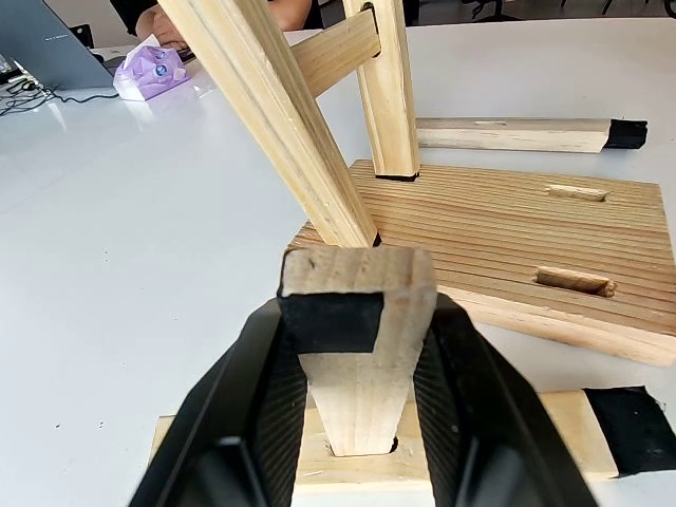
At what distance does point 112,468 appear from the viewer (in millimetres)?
170

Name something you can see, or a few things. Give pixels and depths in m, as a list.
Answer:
- short crossbar [358, 350]: 0.075 m

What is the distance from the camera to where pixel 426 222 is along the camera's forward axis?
233mm

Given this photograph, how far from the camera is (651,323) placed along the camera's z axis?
0.157 meters

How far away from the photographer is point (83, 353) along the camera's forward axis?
22.6 cm

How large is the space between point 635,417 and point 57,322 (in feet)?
1.220

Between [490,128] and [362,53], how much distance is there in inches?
6.83

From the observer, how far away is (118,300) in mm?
258

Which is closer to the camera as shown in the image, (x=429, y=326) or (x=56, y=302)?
(x=429, y=326)

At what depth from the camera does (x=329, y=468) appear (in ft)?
0.421

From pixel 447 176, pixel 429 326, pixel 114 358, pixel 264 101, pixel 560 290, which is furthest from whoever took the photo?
pixel 447 176

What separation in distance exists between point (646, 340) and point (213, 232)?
31.7cm

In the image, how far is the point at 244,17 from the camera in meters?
0.115

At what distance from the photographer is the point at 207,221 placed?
31.4 cm

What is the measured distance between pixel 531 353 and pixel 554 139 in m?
0.223

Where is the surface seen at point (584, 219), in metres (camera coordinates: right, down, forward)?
(0.154, -0.036, 0.211)

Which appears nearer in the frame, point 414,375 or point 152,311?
point 414,375

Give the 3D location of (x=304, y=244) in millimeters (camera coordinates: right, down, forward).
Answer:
(-33, -22, 237)
